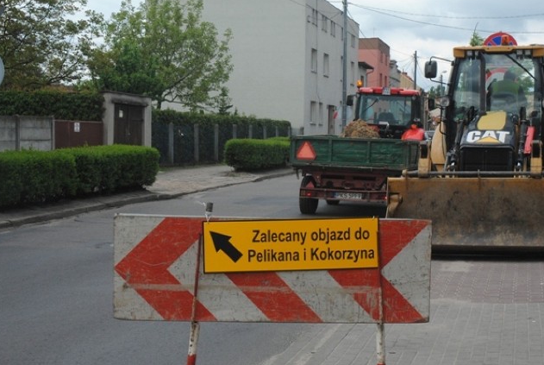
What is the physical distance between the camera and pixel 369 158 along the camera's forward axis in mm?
15975

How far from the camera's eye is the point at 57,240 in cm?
1374

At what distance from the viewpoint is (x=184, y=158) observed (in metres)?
34.7

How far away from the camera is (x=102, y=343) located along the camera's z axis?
23.6 feet

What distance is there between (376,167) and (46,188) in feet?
21.2

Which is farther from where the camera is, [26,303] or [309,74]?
[309,74]

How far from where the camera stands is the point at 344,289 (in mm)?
5391

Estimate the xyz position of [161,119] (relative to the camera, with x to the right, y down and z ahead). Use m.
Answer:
(-4.07, -2.32, 32.47)

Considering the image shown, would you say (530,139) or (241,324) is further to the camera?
(530,139)

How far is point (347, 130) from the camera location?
1906 centimetres

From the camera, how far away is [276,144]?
34587mm

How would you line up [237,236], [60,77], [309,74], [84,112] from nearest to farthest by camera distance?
[237,236] → [84,112] → [60,77] → [309,74]

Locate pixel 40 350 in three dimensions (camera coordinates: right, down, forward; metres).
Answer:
(-1.82, 1.32, 6.94)

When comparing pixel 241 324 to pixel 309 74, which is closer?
pixel 241 324

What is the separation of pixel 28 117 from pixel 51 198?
6251mm

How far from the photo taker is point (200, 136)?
3602 centimetres

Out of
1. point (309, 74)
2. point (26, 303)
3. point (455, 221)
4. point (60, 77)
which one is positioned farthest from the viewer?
point (309, 74)

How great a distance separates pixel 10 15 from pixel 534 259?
2321cm

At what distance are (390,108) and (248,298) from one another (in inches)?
652

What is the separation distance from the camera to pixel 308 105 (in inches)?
2186

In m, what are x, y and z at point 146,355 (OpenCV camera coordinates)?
(-0.97, 1.34, 6.82)

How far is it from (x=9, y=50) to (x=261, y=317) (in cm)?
2747

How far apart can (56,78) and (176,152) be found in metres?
5.21
